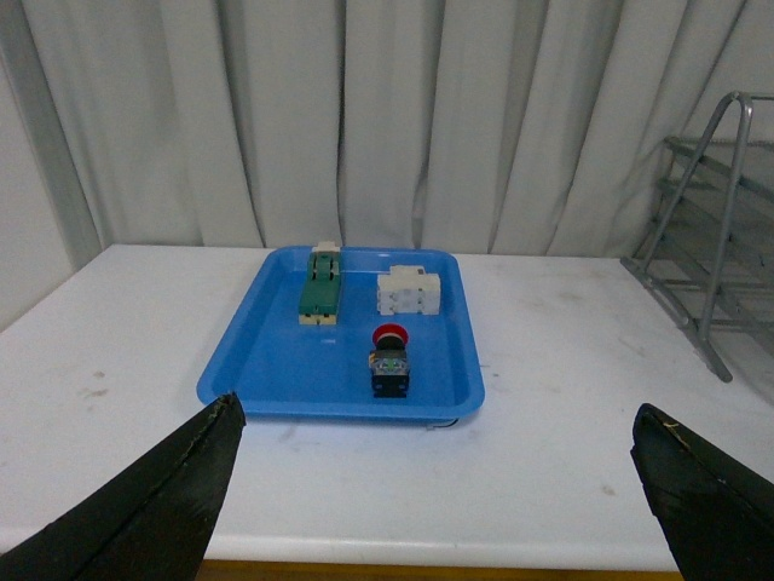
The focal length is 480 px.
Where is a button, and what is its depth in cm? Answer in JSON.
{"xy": [390, 358], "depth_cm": 47.1}
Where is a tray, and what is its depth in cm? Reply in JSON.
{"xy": [272, 364], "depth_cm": 50.9}
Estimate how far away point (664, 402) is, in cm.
47.5
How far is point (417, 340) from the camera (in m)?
0.552
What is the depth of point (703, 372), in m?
0.514
